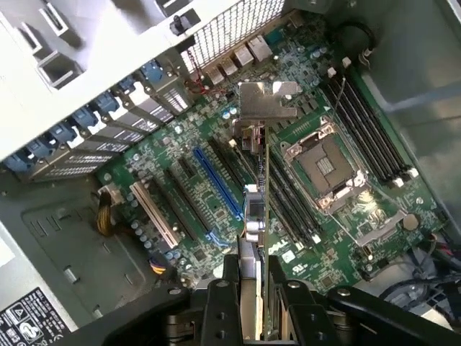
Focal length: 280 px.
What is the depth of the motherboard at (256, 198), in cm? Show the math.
Actual span ≈ 30.6 cm
Edges: (165, 262), (381, 112)
Apparent span = √((381 - 165)² + (262 - 112)²) = 263 px
Depth = focal length × actual span / apparent span = 280 × 30.6 / 263 = 32.6 cm
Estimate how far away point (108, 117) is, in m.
0.22
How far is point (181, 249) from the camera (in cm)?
33.4
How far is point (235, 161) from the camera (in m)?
0.33
